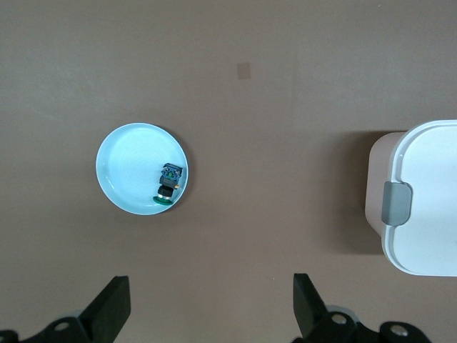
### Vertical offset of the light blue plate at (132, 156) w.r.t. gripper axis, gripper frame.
Up: 63 millimeters

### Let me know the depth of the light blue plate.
558 millimeters

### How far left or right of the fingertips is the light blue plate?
Left: 189 millimeters

